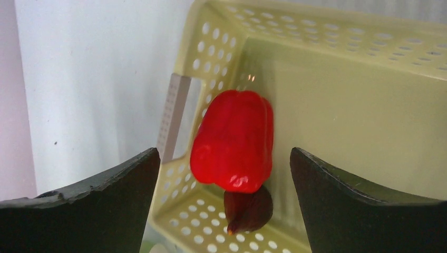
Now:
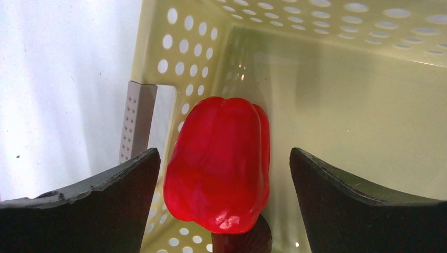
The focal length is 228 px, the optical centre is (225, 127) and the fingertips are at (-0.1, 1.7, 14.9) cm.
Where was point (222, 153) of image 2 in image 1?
[237, 130]
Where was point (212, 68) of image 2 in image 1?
[230, 69]
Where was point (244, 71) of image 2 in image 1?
[255, 74]
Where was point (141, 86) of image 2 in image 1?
[181, 78]
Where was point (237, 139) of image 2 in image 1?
[249, 120]
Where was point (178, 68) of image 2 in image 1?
[206, 66]
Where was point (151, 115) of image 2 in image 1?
[185, 100]
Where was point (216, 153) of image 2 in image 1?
[232, 130]
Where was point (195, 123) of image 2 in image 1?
[216, 109]
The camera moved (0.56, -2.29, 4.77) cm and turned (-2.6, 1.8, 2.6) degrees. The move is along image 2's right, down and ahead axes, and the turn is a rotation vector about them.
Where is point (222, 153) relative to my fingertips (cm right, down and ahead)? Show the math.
Same point in image 1: (237, 130)
Lens distortion: small
With the camera's turn undone = (237, 130) rotated by (2.6, -1.8, -2.6) degrees = (230, 119)
Shift in y = 119 − 153 = -34 px
Pixels from centre = 119 − 127 = -8 px
Depth = (focal length × move down − pixels from centre × move ahead) / shift = (228 × (-2.29) − (-8) × 4.77) / (-34) = (-522.12 − (-38.16)) / (-34) = -483.96 / (-34) = 14.2 cm
Right of the camera = (x − centre x) × depth / focal length = (222 − 225) × 14.2 / 228 = -0.2 cm
Down from the camera = (y − centre y) × depth / focal length = (153 − 127) × 14.2 / 228 = 1.6 cm
From the fingertips = (right, down, depth) − fingertips = (-0.2, 1.6, 14.2) − (-0.1, 1.7, 14.9) = (-0.1, -0.1, -0.7) cm
If I closed now, would that point be between the fingertips? yes
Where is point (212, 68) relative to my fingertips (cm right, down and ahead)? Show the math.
Same point in image 1: (230, 69)
Lens distortion: small
With the camera's turn undone = (230, 69) rotated by (2.6, -1.8, -2.6) degrees = (220, 58)
Shift in y = 58 − 68 = -10 px
Pixels from centre = 58 − 127 = -69 px
Depth = (focal length × move down − pixels from centre × move ahead) / shift = (228 × (-2.29) − (-69) × 4.77) / (-10) = (-522.12 − (-329.13)) / (-10) = -192.99 / (-10) = 19.3 cm
Right of the camera = (x − centre x) × depth / focal length = (212 − 225) × 19.3 / 228 = -1.1 cm
Down from the camera = (y − centre y) × depth / focal length = (68 − 127) × 19.3 / 228 = -5.0 cm
From the fingertips = (right, down, depth) − fingertips = (-1.1, -5.0, 19.3) − (-0.1, 1.7, 14.9) = (-1.0, -6.7, 4.4) cm
If I closed now, would that point be between the fingertips? no
